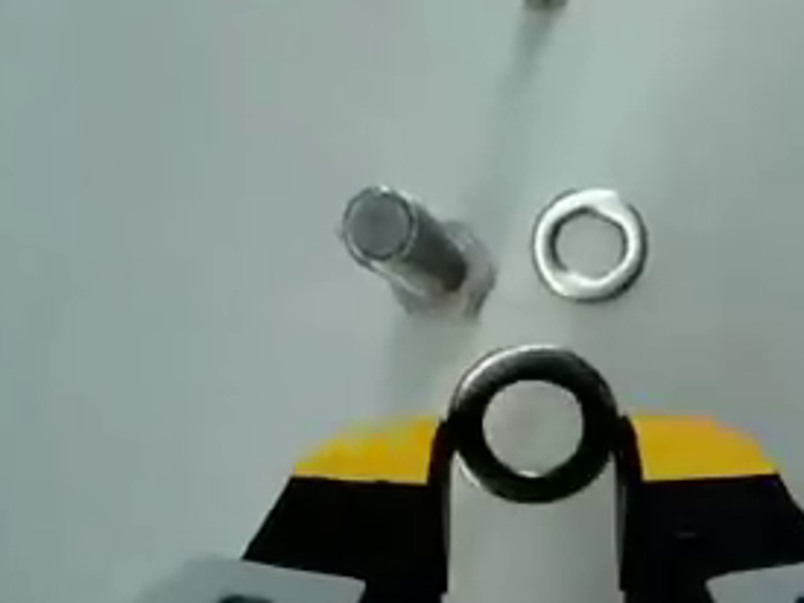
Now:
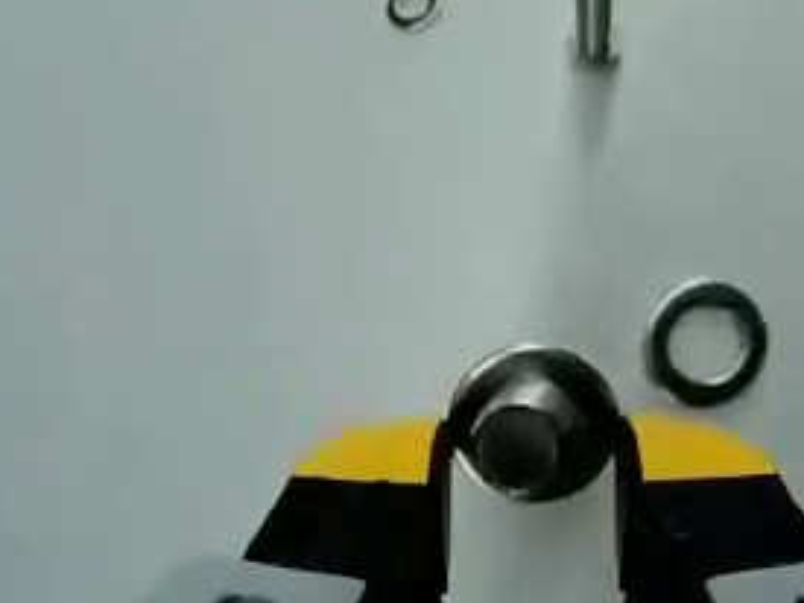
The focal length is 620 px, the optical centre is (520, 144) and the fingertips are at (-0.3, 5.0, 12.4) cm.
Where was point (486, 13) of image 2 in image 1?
out of view
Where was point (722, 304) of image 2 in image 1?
[611, 214]
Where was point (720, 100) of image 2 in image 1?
[647, 49]
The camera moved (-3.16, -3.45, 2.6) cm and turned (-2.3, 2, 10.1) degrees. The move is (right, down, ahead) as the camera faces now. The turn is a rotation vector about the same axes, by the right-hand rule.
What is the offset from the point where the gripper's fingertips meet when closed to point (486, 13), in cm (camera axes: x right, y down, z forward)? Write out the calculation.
In image 1: out of view, so can't triangulate
Depth ≈ 20.5 cm
Right of the camera = (x − centre x) × depth / focal length = (486 − 520) × 20.5 / 620 = -1.1 cm
Down from the camera = (y − centre y) × depth / focal length = (13 − 144) × 20.5 / 620 = -4.3 cm
Offset = (right, down, depth) − fingertips = (-1.1, -4.3, 20.5) − (-0.3, 5.0, 12.4) = (-0.8, -9.3, 8.1) cm
Would the fingertips close on that exact spot? no
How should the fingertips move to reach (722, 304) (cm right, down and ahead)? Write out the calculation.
In image 1: (611, 214)
Lens distortion: small
Without the rotation = (611, 214) rotated by (2.3, -2, -10.1) degrees = (597, 174)
Disparity in y = 174 − 304 = -130 px
Pixels from centre = 174 − 144 = 30 px
Depth = (focal length × move down − pixels from centre × move ahead) / disparity = (620 × (-3.45) − 30 × 2.6) / (-130) = (-2139 − 78) / (-130) = -2217 / (-130) = 17.1 cm
Right of the camera ≈ 5.9 cm
Down from the camera ≈ 4.7 cm
Offset = (right, down, depth) − fingertips = (5.9, 4.7, 17.1) − (-0.3, 5.0, 12.4) = (6.2, -0.3, 4.7) cm
Would the fingertips close on that exact spot? no
